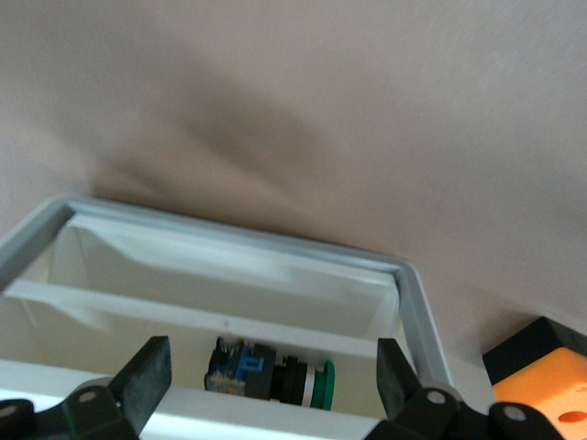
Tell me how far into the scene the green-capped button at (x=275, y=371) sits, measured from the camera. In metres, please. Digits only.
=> 0.215
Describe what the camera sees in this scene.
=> A white container with a grey rim and a divider inside sits on a plain, pale beige surface. A small black part with a round green end and a blue section lies inside it, near the two black gripper fingers at the bottom of the view. To the right of the container is an orange and black block-like object, partly cut off by the edge of the photo.
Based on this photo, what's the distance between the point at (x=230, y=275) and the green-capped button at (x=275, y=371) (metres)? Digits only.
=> 0.093
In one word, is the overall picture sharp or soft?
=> Soft
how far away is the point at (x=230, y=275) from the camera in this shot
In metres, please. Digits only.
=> 0.284
